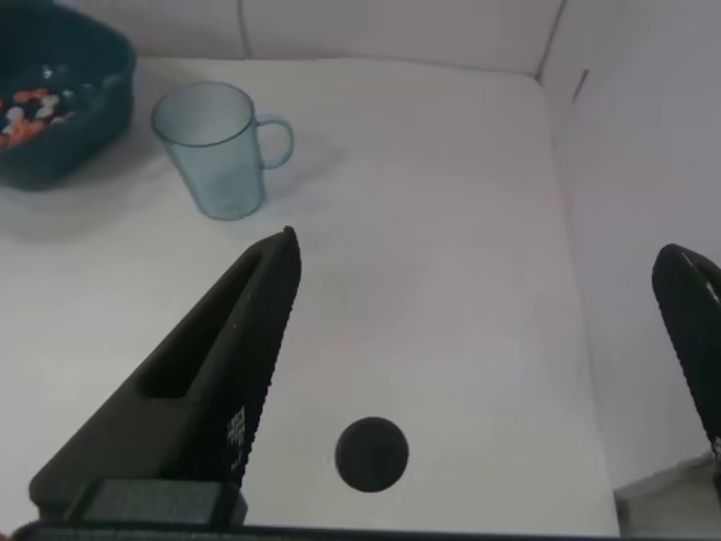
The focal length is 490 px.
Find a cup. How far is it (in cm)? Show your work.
Location: (205, 120)
Edge pixels: (188, 185), (247, 94)
Size in pixels = √((247 - 188)² + (185 - 94)²) = 108 px
Real size ≈ 9.8 cm
Distance from the camera = focal length · real size / size in pixels = 490 · 9.8 / 108 = 44.5 cm
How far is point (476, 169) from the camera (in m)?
0.58
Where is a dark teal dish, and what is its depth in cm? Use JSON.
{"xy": [32, 45], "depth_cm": 53.6}
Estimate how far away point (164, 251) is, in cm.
46.8
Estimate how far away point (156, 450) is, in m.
0.07
